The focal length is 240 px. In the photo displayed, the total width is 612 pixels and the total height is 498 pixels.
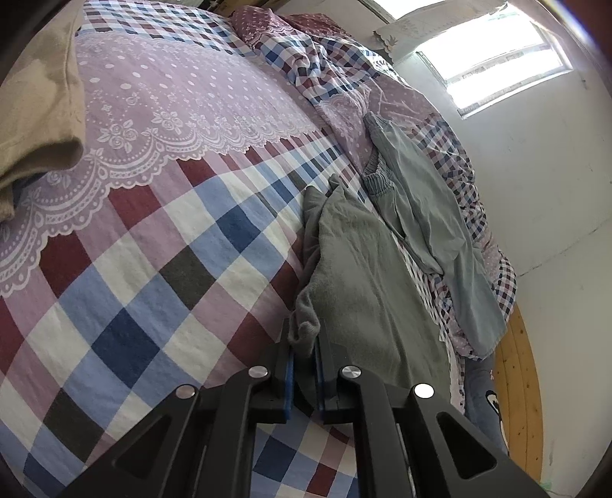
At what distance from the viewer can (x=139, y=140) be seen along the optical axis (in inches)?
3.93

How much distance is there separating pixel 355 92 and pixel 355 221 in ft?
1.493

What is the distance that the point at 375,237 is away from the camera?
294 mm

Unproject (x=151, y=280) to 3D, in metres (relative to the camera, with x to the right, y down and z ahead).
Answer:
(-0.069, 0.007, 0.093)

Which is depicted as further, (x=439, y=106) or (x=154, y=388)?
(x=439, y=106)

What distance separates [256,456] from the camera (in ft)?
0.308

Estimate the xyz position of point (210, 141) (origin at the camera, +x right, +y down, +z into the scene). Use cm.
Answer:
(-7.1, -9.8, 15.7)

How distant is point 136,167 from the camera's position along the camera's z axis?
3.82 inches

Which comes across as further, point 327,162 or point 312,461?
point 327,162

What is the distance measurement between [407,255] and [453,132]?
2.038 ft

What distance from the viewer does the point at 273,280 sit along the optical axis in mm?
147

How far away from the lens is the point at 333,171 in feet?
1.207

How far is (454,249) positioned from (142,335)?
32.03 inches

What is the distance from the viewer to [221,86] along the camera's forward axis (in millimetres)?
225

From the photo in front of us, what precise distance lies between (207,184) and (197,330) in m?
0.088

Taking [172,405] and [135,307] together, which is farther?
[135,307]

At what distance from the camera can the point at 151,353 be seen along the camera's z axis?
8.2 centimetres
